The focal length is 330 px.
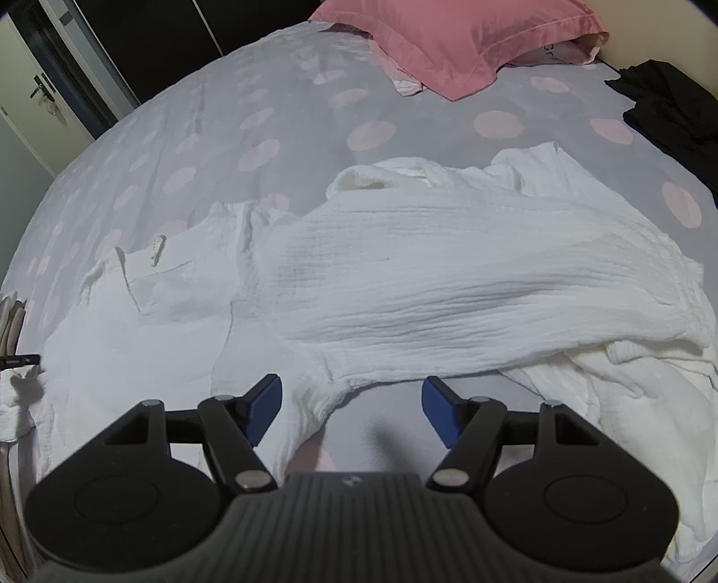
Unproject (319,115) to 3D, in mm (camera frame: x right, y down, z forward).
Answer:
(-51, -296, 471)

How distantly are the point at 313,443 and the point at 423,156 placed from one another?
12.72 inches

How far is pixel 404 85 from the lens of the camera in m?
0.459

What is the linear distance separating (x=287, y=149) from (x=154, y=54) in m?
1.985

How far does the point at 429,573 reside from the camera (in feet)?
0.115

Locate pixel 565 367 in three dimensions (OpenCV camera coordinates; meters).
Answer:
(0.149, 0.044, 0.200)

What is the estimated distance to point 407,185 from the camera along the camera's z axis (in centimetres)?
29.1

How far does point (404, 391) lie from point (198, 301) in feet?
0.763

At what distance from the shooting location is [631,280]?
176 mm

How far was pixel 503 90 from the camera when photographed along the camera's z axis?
39.8 centimetres

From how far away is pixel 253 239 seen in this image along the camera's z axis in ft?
1.135

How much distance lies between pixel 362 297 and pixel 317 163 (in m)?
0.229

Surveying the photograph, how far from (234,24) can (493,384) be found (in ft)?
7.331

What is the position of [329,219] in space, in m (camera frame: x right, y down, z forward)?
(-0.019, -0.073, 0.286)

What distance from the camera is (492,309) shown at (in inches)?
9.10

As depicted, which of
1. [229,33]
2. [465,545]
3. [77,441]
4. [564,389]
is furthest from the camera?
[229,33]

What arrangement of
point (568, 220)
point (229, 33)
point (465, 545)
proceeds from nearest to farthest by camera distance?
point (465, 545) < point (568, 220) < point (229, 33)

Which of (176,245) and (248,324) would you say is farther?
(176,245)

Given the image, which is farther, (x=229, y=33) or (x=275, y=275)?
(x=229, y=33)

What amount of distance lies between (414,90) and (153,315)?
486 millimetres

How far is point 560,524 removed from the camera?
0.040 metres

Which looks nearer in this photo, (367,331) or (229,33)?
(367,331)

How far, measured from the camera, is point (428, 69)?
445 mm
